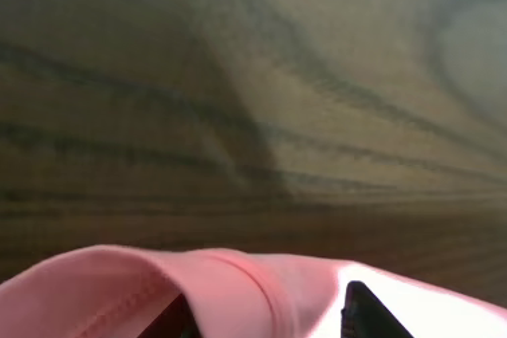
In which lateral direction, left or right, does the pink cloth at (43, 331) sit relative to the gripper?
Left.

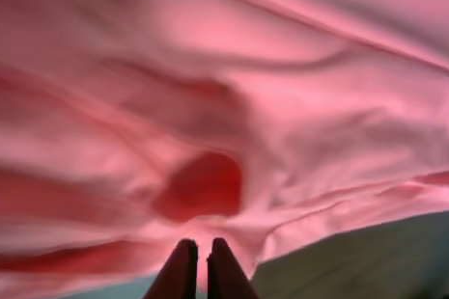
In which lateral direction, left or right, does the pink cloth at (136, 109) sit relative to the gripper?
Left.

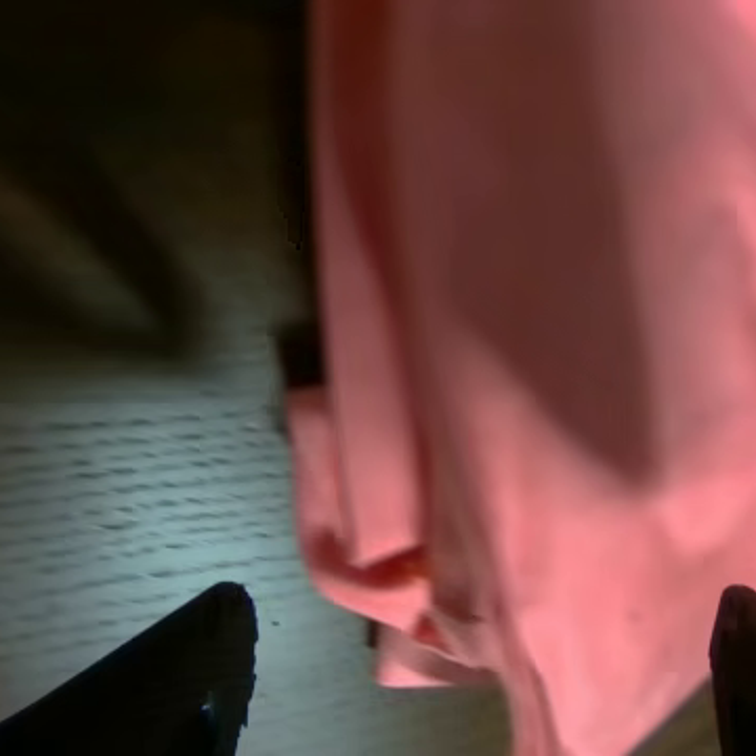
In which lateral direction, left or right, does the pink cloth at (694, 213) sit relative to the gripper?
Right.

